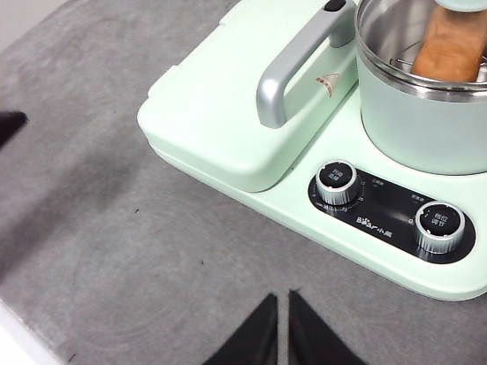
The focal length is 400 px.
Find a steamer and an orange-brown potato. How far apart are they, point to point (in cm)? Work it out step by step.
Steamer: at (451, 124), depth ≈ 27.3 cm
Orange-brown potato: at (451, 44), depth ≈ 28.6 cm
Offset across the image ≈ 6.0 cm
Depth offset = 28.6 - 27.3 = 1.3 cm
Distance = √(offset across the image² + depth offset²) = √(6.0² + 1.3²) = 6.1 cm
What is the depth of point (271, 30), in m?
0.412
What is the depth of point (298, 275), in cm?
36.1
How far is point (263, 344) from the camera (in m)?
0.089
